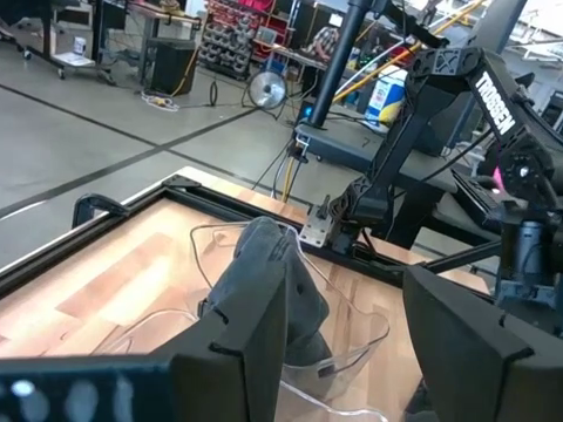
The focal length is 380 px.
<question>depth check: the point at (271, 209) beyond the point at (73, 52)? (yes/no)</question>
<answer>no</answer>
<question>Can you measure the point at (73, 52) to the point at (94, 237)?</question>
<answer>4.482 meters</answer>
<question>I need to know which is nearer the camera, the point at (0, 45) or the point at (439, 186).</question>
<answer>the point at (439, 186)</answer>
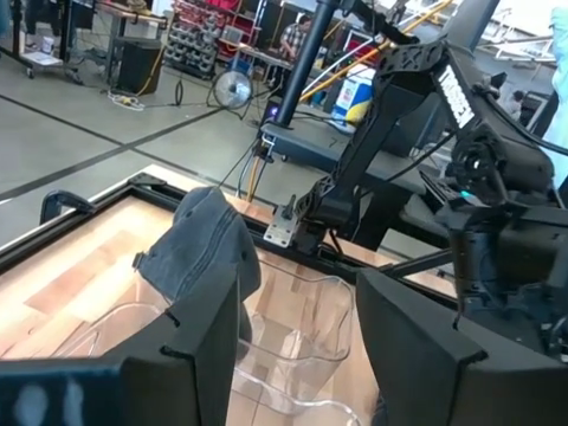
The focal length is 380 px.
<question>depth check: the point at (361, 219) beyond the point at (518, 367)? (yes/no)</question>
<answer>yes</answer>
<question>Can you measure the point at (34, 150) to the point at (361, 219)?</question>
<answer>2.555 meters</answer>
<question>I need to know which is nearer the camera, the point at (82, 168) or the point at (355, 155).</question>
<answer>the point at (355, 155)</answer>
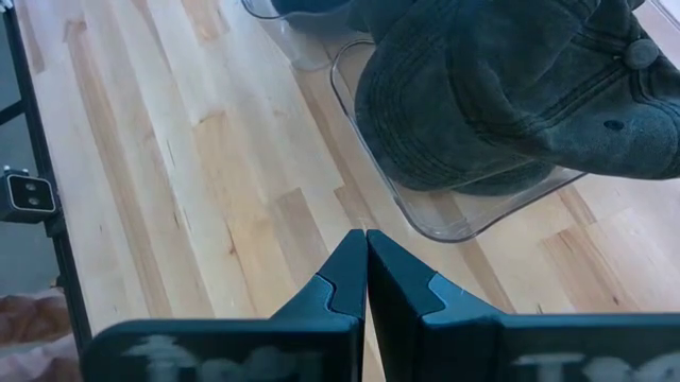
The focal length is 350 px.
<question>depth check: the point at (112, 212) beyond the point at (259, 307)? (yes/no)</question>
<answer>yes</answer>
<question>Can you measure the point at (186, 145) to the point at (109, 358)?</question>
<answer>0.400 meters</answer>
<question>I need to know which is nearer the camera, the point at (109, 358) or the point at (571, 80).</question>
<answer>the point at (109, 358)</answer>
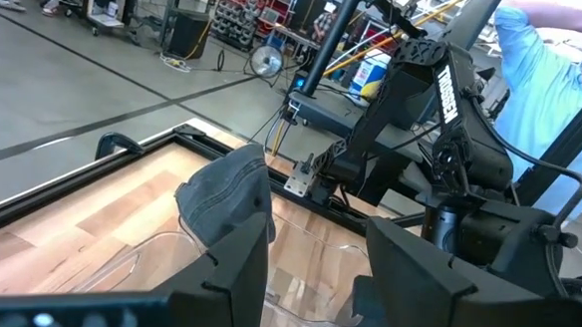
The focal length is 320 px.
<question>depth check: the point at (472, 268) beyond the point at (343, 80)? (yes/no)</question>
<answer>no</answer>
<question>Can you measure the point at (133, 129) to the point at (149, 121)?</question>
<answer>0.238 meters</answer>
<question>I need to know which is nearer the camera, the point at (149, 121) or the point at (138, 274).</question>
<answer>the point at (138, 274)</answer>
